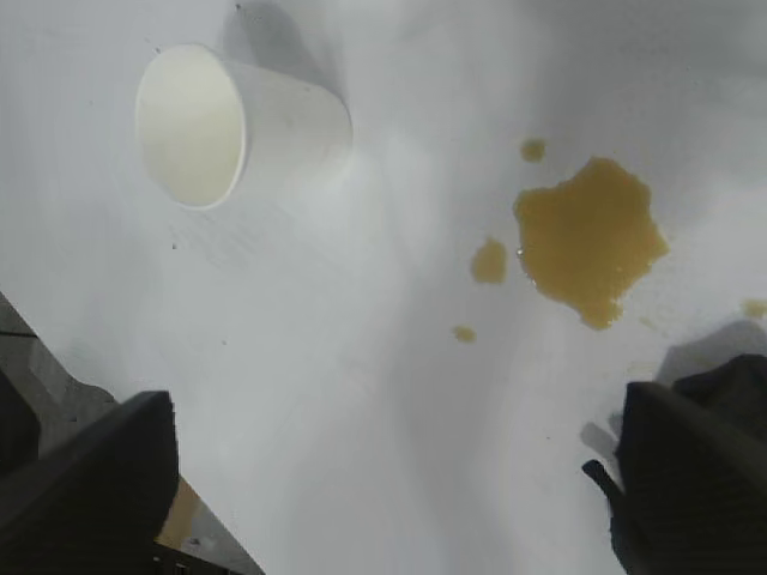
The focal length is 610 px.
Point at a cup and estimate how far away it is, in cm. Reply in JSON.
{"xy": [243, 144], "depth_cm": 22.8}
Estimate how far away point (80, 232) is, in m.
0.43
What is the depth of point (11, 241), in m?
0.49
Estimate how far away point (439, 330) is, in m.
0.28
